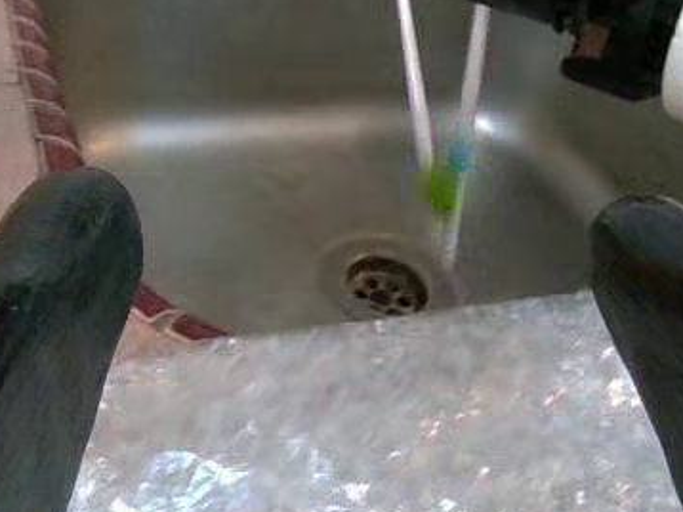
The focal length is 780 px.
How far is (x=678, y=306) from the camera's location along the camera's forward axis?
85mm

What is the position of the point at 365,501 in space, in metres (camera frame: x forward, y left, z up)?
(0.122, -0.004, -0.038)

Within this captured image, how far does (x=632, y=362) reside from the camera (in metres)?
0.098

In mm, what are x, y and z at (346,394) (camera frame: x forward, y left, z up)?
(131, -1, -23)

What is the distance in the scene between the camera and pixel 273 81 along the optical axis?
0.500 m

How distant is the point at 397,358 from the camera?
139 millimetres

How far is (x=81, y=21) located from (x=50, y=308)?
1.168 ft

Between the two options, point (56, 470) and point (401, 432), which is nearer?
point (56, 470)

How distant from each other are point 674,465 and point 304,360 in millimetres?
62

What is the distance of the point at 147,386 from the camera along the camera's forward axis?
0.121 m

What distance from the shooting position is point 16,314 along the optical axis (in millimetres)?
68

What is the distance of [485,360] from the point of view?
14.5 centimetres

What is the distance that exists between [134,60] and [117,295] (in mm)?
371

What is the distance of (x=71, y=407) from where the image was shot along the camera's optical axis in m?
0.082

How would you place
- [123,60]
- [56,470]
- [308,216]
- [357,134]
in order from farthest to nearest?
[357,134] > [308,216] > [123,60] > [56,470]

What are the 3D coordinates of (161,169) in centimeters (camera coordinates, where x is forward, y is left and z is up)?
(46.7, 11.1, 5.4)

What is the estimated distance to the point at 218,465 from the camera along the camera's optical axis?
0.118 metres

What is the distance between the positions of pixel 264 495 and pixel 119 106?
1.207ft

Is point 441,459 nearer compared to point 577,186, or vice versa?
point 441,459

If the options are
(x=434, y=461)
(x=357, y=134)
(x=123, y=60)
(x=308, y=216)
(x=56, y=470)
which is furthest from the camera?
(x=357, y=134)

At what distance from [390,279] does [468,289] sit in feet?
0.173

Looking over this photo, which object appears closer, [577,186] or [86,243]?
[86,243]

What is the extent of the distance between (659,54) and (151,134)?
0.317 meters
